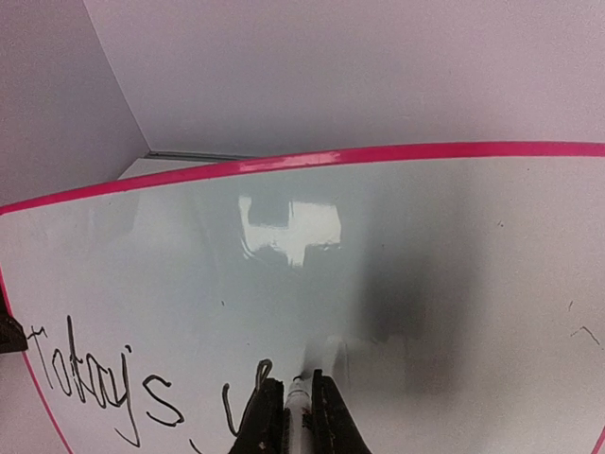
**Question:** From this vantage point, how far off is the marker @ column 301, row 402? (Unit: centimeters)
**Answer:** 7.7 cm

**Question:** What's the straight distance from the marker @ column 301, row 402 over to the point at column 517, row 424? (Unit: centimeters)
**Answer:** 12.8 cm

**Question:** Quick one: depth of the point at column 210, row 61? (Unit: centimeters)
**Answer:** 50.5 cm

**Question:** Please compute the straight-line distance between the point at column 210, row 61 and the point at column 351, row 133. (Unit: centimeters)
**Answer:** 27.6 cm

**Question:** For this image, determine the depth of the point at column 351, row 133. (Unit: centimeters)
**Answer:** 51.3 cm

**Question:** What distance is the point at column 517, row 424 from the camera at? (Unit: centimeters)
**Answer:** 11.7 cm

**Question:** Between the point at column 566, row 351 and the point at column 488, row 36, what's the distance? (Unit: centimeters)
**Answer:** 37.4 cm

